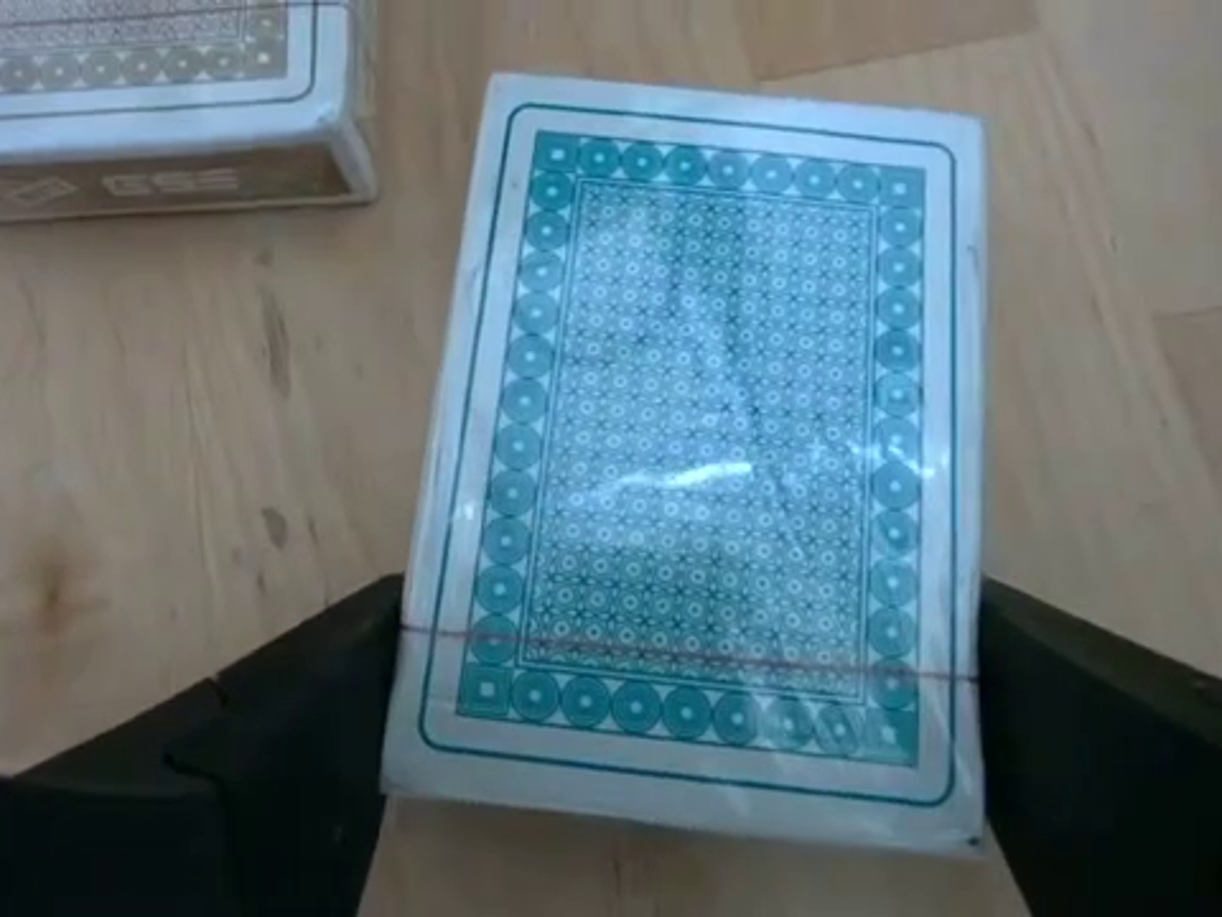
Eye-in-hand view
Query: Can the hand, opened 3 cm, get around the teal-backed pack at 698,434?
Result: No.
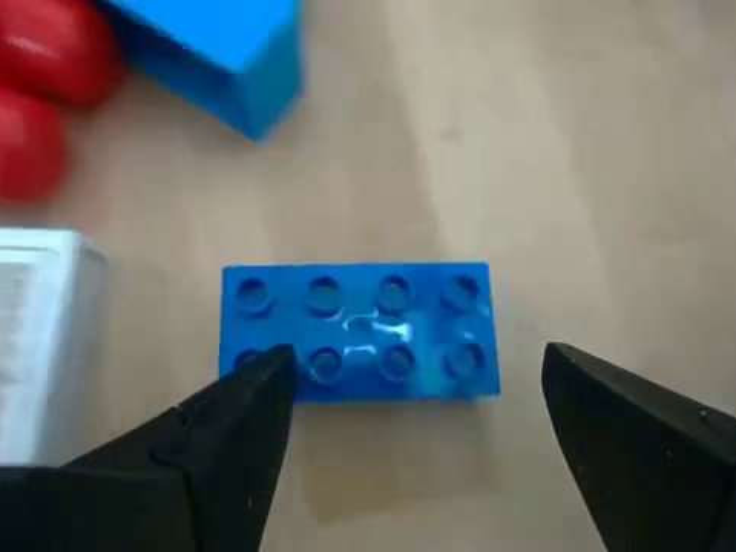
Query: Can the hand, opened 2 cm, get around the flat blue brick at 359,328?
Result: No.
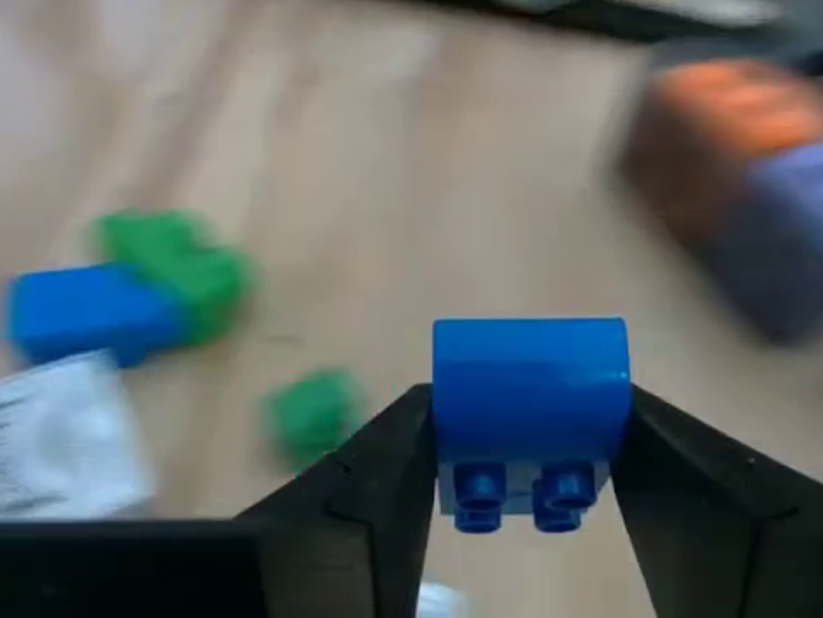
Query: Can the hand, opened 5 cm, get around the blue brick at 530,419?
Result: Yes.
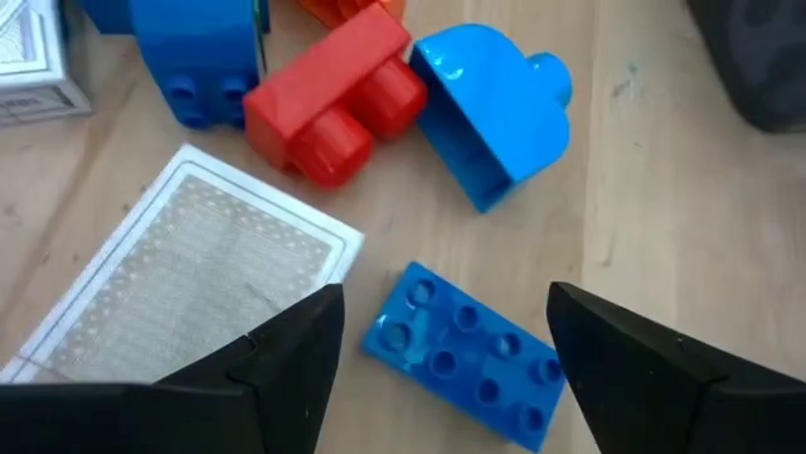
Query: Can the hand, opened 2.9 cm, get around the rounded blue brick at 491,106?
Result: No.
